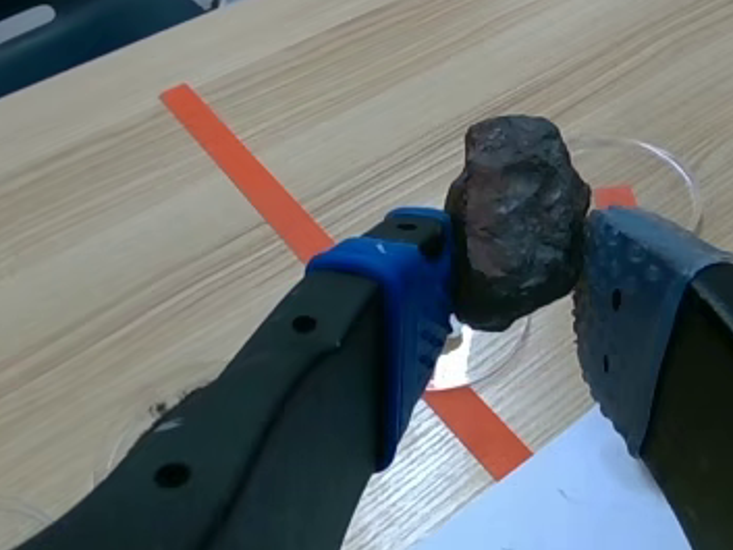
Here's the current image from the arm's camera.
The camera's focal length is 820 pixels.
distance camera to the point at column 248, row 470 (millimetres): 80
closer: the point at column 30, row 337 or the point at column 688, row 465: point at column 688, row 465
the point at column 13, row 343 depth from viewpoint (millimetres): 398
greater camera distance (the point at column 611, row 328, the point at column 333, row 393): point at column 611, row 328
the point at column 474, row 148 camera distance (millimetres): 139
